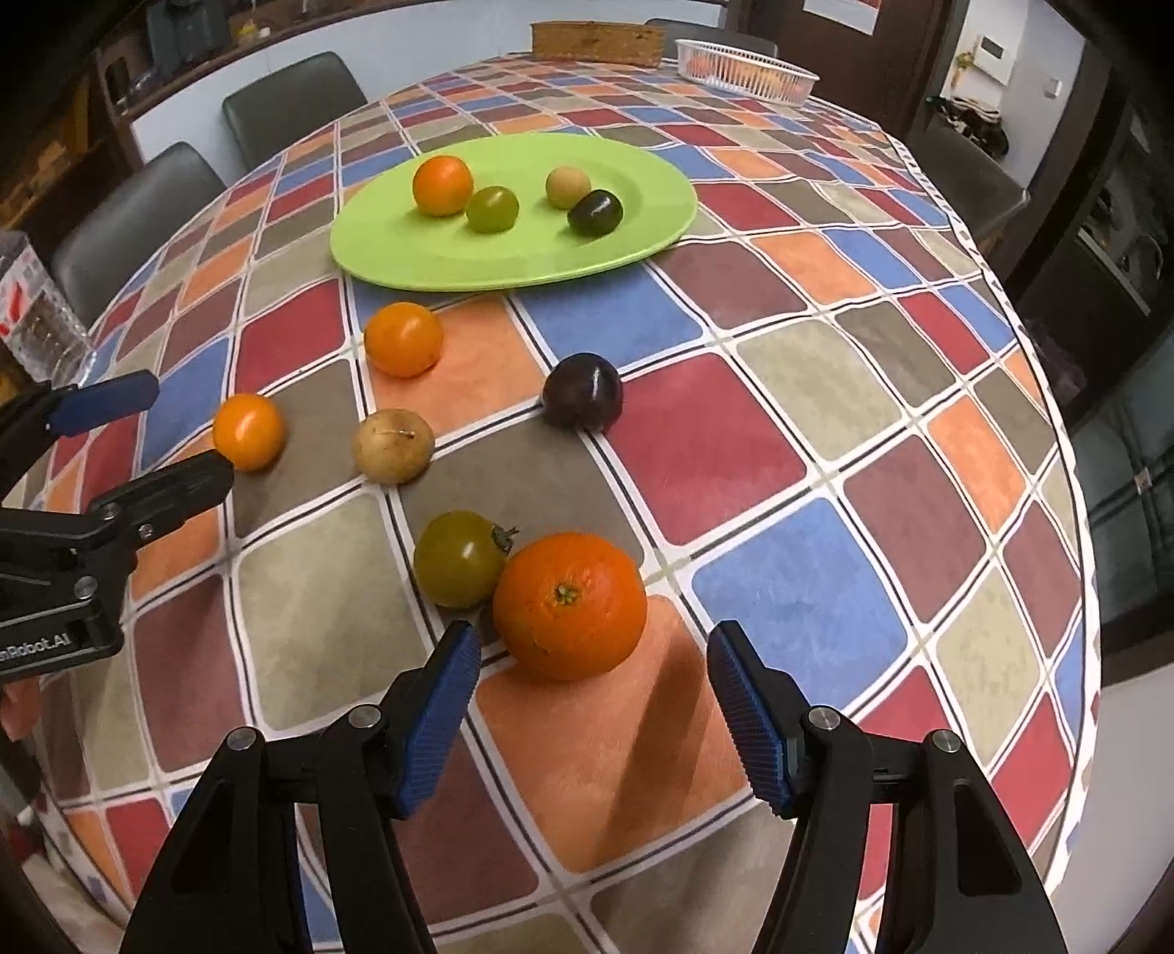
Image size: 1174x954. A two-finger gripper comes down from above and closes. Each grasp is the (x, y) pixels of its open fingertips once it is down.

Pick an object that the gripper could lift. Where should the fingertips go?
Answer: [[326, 368], [501, 347]]

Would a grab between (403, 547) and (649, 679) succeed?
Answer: Yes

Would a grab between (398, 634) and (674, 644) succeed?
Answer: Yes

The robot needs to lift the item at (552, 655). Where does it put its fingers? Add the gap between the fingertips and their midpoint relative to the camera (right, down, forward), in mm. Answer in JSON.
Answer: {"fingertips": [[492, 701], [550, 513]], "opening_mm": 60, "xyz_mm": [-21, 28, 128]}

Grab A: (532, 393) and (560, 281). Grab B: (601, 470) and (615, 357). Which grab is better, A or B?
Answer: B

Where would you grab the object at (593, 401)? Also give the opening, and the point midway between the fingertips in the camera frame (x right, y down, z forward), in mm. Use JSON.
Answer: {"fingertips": [[529, 372], [646, 450]], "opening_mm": 55, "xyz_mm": [-3, -35, 162]}

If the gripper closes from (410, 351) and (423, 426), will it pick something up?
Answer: No

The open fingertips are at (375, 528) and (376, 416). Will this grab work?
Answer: Yes

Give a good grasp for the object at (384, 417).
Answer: [[398, 401], [406, 534]]

